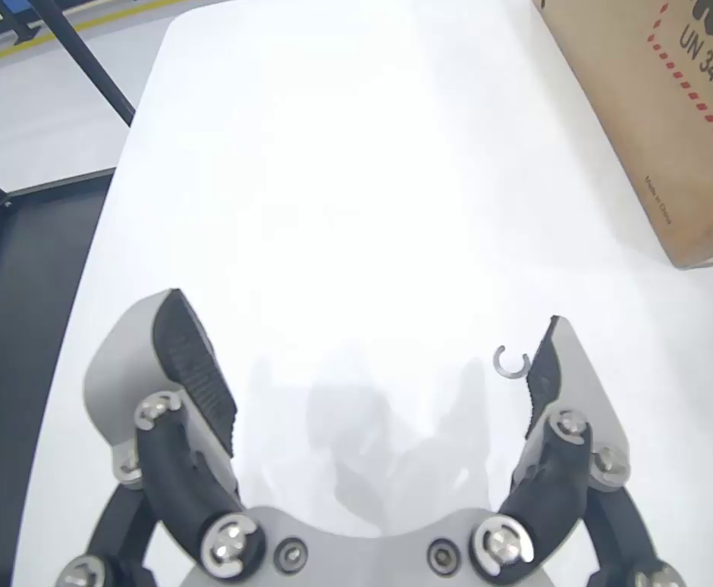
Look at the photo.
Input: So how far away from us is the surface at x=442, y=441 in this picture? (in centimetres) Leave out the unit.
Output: 17.2
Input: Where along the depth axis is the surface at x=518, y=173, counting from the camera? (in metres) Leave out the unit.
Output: 0.239
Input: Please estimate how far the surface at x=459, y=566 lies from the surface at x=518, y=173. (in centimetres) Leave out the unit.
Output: 24.1
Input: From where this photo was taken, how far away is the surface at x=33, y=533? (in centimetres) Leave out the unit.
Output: 18.4
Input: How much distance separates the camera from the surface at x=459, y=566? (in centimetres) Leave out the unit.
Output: 5.5
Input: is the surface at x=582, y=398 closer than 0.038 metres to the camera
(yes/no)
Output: no
